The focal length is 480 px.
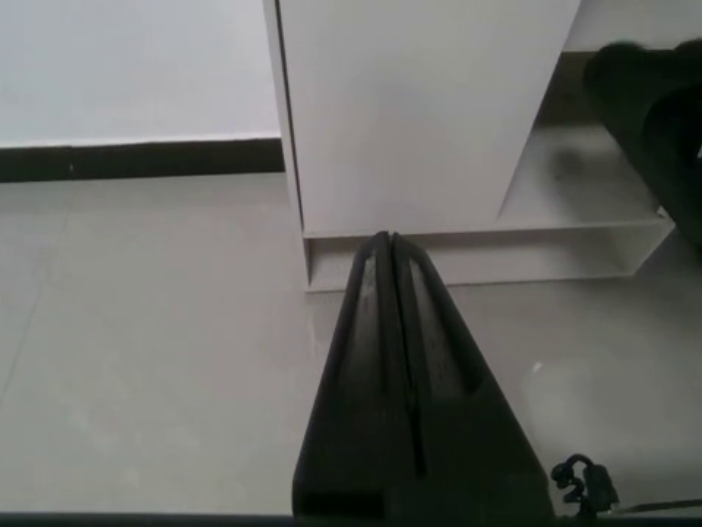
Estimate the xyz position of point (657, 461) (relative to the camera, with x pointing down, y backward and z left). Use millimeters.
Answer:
(215, -512, -332)

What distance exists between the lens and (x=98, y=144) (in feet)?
2.210

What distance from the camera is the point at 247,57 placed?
1.963ft

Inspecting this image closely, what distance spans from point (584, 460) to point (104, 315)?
1.903 ft

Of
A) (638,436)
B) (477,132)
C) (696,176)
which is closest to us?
(696,176)

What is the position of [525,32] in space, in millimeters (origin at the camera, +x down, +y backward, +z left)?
(-171, -358, -130)

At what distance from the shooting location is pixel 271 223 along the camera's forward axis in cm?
67.9

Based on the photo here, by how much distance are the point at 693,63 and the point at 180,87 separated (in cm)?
55.3

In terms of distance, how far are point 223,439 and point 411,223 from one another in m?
0.312

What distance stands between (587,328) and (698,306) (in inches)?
6.35

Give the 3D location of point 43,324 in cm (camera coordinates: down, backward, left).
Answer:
(7.6, -58.8, 38.3)

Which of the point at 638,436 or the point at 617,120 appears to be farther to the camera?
the point at 638,436

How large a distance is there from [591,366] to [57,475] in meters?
0.610

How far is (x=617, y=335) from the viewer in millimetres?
600

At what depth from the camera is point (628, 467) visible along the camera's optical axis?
508mm

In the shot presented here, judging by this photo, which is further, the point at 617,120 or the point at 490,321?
the point at 490,321

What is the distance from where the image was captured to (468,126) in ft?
1.383

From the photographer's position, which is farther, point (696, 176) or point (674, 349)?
point (674, 349)

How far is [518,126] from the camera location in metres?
0.426

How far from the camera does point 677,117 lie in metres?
0.316

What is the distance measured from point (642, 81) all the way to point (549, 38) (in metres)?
0.076

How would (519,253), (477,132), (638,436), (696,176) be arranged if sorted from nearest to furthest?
(696,176), (477,132), (638,436), (519,253)

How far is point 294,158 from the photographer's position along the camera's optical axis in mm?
438
